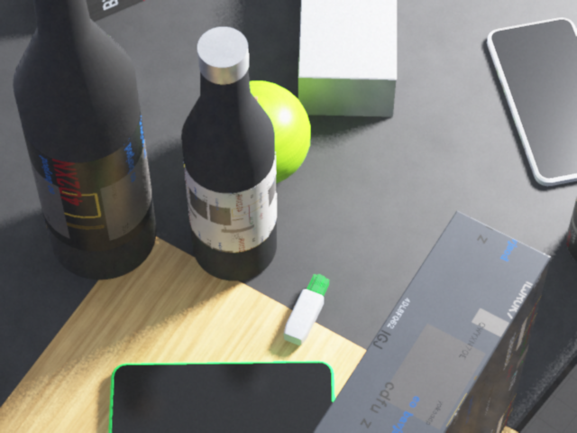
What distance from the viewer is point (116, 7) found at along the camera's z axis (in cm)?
132.1

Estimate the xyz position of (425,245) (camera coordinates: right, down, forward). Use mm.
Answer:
(98, 21, 1216)

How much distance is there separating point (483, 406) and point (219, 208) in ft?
0.76

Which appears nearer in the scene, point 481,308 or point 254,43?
point 481,308

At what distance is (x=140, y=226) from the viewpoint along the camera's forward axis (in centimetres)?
116.8

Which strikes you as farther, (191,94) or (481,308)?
(191,94)

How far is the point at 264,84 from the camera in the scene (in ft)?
3.98

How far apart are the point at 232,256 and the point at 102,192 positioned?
0.11 m

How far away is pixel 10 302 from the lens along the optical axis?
1.19 m

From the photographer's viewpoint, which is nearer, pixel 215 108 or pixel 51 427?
pixel 215 108

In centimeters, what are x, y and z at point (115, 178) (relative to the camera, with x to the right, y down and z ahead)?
(-11.1, -2.5, 109.9)

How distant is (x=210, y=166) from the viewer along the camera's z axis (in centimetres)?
107.9

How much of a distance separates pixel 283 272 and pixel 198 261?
2.37 inches

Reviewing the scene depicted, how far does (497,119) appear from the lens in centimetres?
127.2

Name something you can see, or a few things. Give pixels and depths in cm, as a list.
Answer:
- phone (542, 93): 127.4 cm
- bottle (229, 164): 107.6 cm

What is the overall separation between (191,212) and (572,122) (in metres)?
0.30

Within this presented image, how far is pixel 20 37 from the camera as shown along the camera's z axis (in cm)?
131.4

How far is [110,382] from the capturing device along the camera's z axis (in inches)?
45.60
